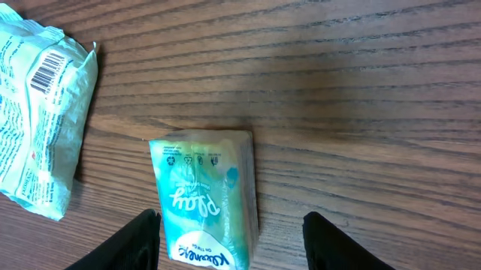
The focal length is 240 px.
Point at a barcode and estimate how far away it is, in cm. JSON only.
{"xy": [42, 82], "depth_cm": 13.8}
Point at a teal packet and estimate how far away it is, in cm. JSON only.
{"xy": [203, 158], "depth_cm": 11.6}
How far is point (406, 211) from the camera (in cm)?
12.4
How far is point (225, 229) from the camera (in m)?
0.12
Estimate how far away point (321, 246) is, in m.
0.08
